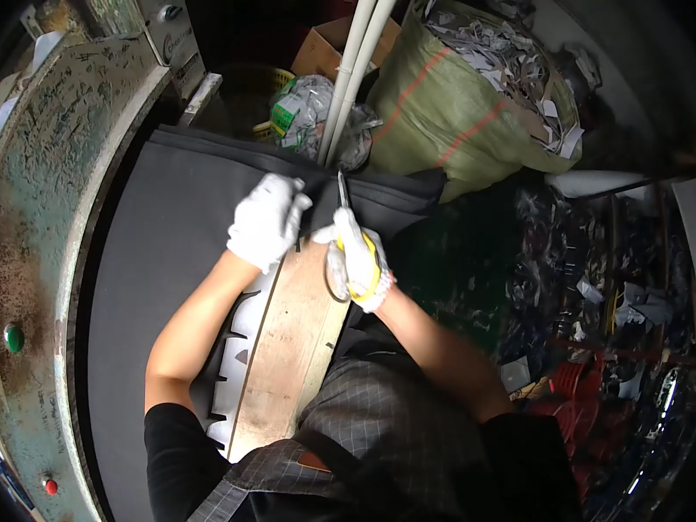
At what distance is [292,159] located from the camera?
0.393 m

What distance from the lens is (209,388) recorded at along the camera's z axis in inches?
13.80

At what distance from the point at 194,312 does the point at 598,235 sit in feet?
8.774

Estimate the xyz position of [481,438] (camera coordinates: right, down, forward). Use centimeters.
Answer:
(14.3, 19.0, 21.3)

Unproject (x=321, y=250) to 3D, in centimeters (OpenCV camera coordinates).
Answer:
(-4.5, -1.8, 44.1)

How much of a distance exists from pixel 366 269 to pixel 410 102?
2.335 ft

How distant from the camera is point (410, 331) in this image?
331mm

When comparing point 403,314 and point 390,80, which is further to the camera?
point 390,80

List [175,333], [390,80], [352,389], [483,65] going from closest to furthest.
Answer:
1. [175,333]
2. [352,389]
3. [483,65]
4. [390,80]

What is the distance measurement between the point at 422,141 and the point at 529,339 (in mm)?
1707

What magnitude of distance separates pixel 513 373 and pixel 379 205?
185.9 centimetres

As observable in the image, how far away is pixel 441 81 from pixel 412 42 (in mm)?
179

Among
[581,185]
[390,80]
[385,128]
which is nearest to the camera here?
[390,80]

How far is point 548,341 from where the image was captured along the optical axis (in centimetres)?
173.0

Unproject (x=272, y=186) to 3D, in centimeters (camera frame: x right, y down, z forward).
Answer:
(-9.1, -9.0, 30.5)

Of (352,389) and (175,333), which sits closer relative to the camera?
(175,333)

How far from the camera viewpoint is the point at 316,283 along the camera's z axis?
436mm

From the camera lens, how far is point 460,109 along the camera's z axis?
0.635m

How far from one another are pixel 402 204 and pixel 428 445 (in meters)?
0.338

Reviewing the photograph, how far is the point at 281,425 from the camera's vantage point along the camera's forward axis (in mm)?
402

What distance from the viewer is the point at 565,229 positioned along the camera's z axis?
161.8cm

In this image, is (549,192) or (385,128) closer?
(385,128)

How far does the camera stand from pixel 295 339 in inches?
16.59
